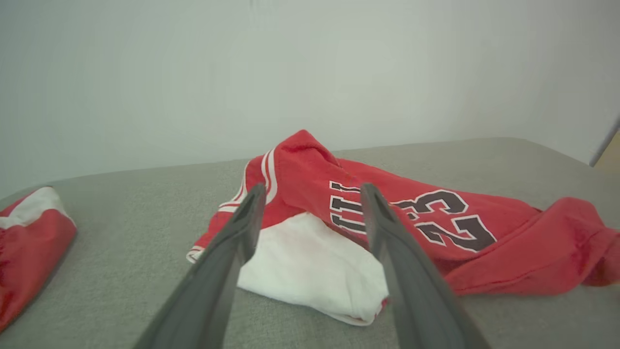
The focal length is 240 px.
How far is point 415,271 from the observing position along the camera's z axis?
66 mm

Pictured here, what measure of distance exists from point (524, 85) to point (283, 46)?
0.701m

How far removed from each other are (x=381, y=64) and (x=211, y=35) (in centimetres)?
36.2

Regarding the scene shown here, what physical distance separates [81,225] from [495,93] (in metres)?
0.916

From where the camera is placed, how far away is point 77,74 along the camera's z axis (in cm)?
40.1

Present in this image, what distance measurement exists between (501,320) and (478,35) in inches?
25.66

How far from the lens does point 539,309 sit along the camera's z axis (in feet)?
0.615

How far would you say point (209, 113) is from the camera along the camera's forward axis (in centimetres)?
49.0

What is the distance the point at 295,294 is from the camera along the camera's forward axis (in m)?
0.169

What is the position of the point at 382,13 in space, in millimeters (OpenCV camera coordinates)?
(149, -359, 478)

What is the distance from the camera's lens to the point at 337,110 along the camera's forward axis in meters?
0.556

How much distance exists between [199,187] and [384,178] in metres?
0.239

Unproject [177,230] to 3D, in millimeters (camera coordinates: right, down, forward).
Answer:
(-139, 47, 238)

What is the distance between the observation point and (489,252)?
0.183m

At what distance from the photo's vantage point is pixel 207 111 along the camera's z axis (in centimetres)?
48.7

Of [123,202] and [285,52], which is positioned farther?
[285,52]

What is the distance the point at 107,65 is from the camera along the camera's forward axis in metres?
0.407

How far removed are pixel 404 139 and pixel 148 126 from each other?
0.616 m

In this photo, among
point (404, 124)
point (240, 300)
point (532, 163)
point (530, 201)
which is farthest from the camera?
point (404, 124)

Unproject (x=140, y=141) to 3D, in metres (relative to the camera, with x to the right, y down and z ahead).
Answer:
(-0.363, -0.092, 0.482)

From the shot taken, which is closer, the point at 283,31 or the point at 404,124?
the point at 283,31

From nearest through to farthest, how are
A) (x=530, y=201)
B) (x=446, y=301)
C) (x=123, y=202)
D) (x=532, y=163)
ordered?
(x=446, y=301)
(x=123, y=202)
(x=530, y=201)
(x=532, y=163)

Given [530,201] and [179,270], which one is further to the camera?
[530,201]
